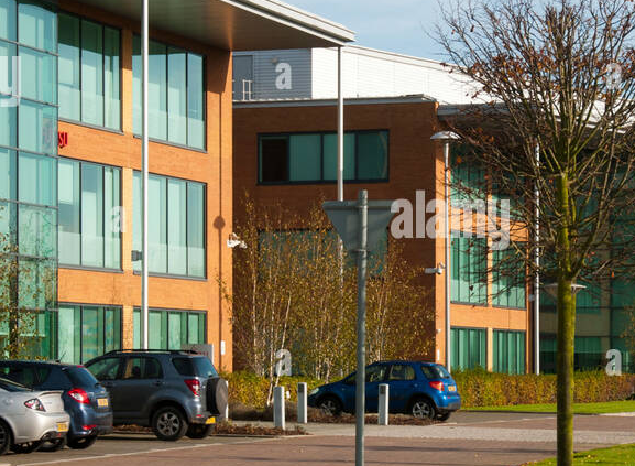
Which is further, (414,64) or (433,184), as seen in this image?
(414,64)

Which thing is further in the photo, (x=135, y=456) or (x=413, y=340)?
(x=413, y=340)

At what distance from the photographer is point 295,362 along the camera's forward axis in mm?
46238

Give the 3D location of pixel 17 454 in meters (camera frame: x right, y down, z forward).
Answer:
(-5.00, 3.70, 26.04)

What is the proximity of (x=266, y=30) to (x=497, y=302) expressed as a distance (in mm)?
18221

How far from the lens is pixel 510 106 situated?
14743mm

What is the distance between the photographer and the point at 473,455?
84.6ft

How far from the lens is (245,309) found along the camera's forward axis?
49.6 metres

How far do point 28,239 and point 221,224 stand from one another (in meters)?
10.8

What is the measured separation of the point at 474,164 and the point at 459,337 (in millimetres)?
43534

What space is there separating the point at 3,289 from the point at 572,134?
24527 mm

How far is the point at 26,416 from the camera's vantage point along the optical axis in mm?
25005

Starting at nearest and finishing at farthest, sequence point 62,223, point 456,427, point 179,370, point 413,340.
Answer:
point 179,370 → point 456,427 → point 62,223 → point 413,340

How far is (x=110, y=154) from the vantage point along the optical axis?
44656mm

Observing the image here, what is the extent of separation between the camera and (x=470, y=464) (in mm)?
23611

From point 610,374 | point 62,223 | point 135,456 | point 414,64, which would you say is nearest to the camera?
point 135,456

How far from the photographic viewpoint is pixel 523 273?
52.6ft

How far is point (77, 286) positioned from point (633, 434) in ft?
53.7

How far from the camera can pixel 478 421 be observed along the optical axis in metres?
40.3

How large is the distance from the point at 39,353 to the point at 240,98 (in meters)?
33.9

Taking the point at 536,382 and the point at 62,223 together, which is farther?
the point at 536,382

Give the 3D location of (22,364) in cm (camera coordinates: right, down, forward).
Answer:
(-522, 233, 2769)

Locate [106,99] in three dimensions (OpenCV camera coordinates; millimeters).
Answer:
(-6059, -3831, 44962)
